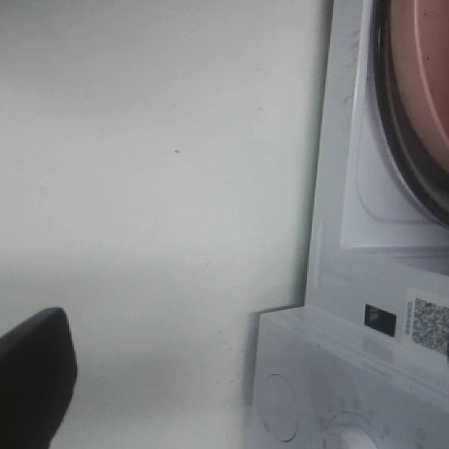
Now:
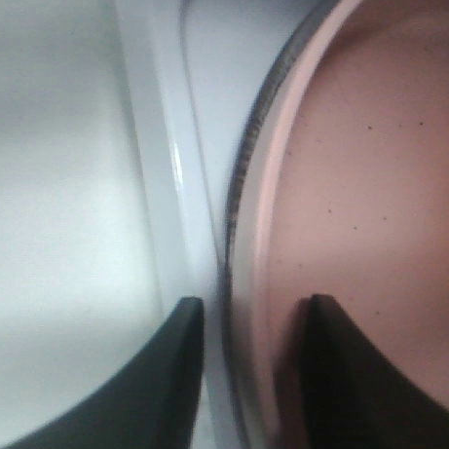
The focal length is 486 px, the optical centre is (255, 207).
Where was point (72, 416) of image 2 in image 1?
on the gripper
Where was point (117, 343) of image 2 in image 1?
[303, 8]
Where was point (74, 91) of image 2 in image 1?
out of view
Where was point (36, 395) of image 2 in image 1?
[270, 11]
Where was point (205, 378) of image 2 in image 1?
on the gripper
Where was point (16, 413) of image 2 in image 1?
[262, 14]
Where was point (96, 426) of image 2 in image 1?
on the gripper
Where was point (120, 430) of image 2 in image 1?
on the gripper
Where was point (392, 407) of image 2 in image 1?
on the gripper
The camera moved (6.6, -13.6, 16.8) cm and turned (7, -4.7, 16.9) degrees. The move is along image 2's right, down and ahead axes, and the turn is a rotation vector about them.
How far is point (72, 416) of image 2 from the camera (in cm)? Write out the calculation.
Match in image 1: it moves with the camera, so can't triangulate
Depth by eye ≈ 7.1 cm
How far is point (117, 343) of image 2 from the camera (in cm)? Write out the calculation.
Match in image 1: (303, 8)
Lens distortion: small
Without the rotation = (303, 8) rotated by (-7, 4.7, -16.9) degrees = (291, 62)
Parallax in y = 62 - 343 = -281 px
Pixels from centre = 62 - 207 = -145 px
Depth = (focal length * move down - pixels from centre * move ahead) / parallax = (486 * (-13.6) - (-145) * 16.8) / (-281) = (-6609.6 - (-2436)) / (-281) = -4173.6 / (-281) = 14.9 cm
